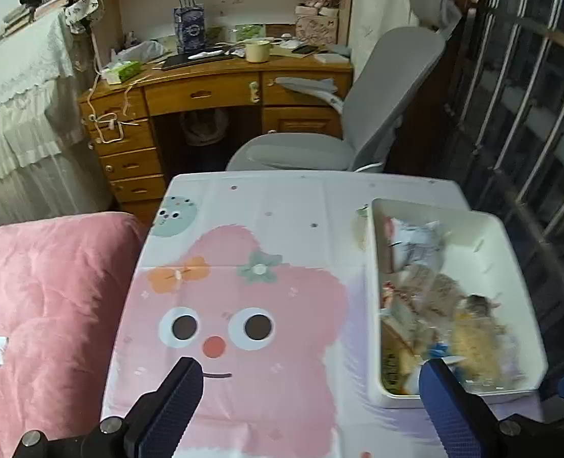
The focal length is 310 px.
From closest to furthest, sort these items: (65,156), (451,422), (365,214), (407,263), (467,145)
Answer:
(451,422), (407,263), (365,214), (467,145), (65,156)

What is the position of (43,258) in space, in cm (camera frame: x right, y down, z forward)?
(-70.1, 5.0, 72.0)

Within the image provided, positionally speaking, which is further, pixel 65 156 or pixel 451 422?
pixel 65 156

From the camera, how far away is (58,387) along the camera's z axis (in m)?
0.48

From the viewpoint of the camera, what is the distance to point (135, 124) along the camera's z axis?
4.072 ft

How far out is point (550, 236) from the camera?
1.465ft

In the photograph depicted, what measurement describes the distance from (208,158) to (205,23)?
78.5 centimetres

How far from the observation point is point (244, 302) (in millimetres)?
465

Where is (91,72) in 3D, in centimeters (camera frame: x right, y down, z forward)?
(-96.6, -83.3, 122.8)

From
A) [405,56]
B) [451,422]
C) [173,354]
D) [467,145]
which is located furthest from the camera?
[467,145]

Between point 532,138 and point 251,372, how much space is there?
2.334 feet

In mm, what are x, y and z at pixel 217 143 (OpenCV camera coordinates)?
(-358, -479, 1678)

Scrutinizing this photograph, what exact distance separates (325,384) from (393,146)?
2.986 ft

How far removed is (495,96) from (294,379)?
0.78 metres

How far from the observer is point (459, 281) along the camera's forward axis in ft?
1.56

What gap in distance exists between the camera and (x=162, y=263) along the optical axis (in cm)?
52.5

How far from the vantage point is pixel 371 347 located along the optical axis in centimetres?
38.1

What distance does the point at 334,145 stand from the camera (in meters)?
1.09

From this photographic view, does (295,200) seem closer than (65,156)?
Yes

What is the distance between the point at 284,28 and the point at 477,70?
1097mm

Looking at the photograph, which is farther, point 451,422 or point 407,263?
point 407,263

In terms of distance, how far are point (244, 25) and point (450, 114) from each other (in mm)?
1163

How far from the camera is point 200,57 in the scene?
1179mm
